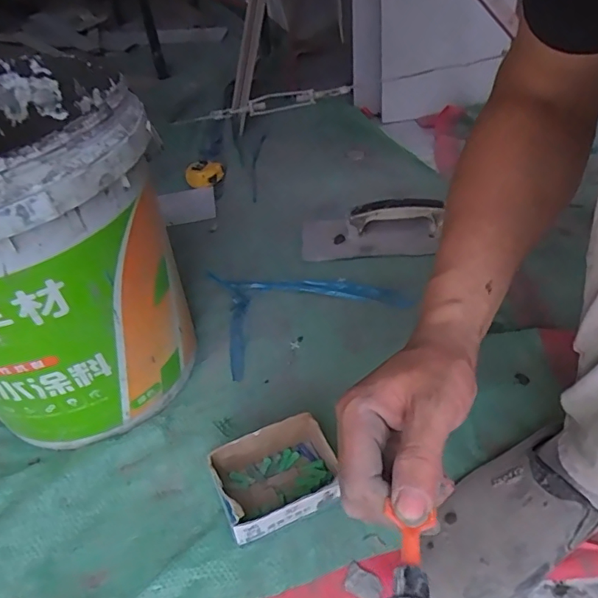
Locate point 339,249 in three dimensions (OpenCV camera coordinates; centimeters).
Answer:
(7.0, -8.5, 85.7)

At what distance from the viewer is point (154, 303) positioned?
0.57 m

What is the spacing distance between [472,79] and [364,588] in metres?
1.26

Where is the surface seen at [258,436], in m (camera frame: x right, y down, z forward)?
(-0.043, 0.147, 0.538)

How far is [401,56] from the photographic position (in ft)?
3.97

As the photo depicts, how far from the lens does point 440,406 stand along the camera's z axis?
12.19 inches

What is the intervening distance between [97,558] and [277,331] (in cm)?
34.4

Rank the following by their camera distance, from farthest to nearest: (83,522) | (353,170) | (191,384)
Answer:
(353,170) > (191,384) > (83,522)

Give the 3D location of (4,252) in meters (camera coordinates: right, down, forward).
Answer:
(-0.237, -0.037, 0.405)

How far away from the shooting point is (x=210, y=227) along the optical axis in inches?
36.13

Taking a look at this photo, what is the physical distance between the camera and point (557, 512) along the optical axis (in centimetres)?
43.6

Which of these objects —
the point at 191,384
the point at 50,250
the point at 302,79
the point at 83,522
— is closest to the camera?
the point at 50,250

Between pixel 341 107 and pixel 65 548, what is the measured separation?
1.15 metres

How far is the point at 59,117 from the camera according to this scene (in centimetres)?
62.1

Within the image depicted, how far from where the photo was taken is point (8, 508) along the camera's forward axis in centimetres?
54.2

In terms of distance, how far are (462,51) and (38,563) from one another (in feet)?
4.55

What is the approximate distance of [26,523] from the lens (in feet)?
1.74

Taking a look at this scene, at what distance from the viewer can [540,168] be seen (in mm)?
415

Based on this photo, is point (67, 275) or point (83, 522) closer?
point (67, 275)

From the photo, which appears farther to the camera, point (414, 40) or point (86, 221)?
point (414, 40)

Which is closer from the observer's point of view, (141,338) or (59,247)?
(59,247)

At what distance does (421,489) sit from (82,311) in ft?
1.16

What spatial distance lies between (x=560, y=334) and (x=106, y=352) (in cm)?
54.3
